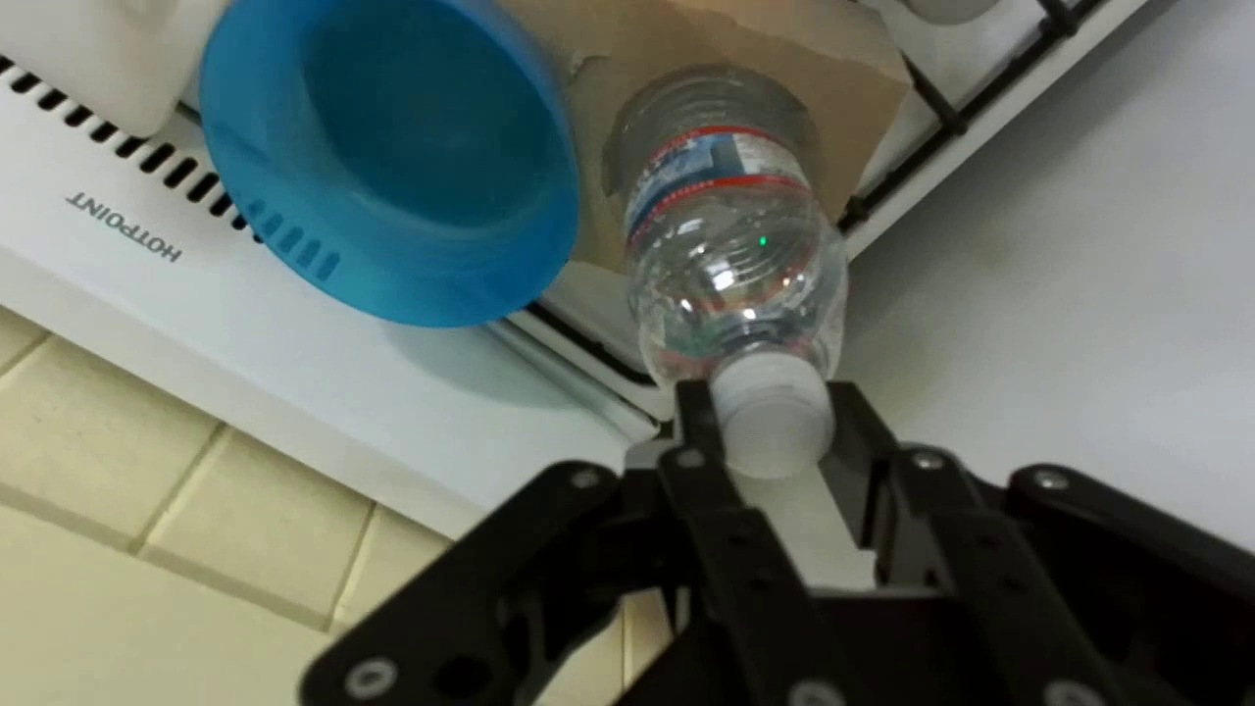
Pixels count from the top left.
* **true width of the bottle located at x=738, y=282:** 0.058m
